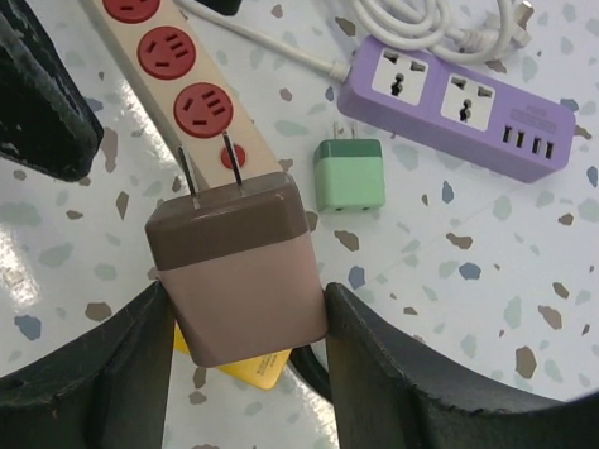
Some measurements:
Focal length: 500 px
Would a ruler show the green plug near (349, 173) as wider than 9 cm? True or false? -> False
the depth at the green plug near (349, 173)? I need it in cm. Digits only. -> 31.6
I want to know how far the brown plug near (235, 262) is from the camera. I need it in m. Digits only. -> 0.125
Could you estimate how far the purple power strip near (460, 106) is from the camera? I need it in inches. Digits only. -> 13.0
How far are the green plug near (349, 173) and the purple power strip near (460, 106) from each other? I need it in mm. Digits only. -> 91
